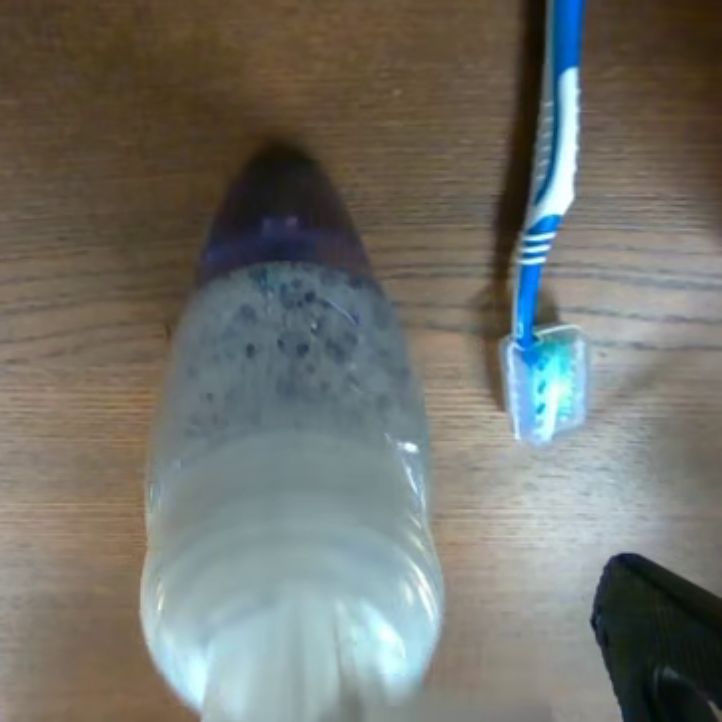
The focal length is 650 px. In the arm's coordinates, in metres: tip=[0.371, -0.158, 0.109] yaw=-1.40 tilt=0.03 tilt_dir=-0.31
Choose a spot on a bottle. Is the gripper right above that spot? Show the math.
Bottle: at (283, 442)
Spot straight below the gripper: (287, 315)
Offset right in the image ≈ -0.001 m
Offset up in the image ≈ 0.025 m (measured in the arm's xy plane; from this camera angle, the point appears below the landing spot)
Image right, in the arm's axes = (cos(yaw), sin(yaw)) = (cos(-1.40), sin(-1.40)) = (0.170, -0.985)
Image up, in the arm's axes = (-sin(yaw), cos(yaw)) = (0.985, 0.170)
Move = offset right · image right + offset up · image up = -0.001 · (0.170, -0.985) + 0.025 · (0.985, 0.170) = (0.024, 0.005) m
Target = tip + move = (0.371, -0.158) + (0.024, 0.005) = (0.395, -0.153) m
Length of the move = √(0.024² + 0.005²) = 0.025 m
Lined up (within 0.02 m)? 0.025 ≥ 0.02, so no
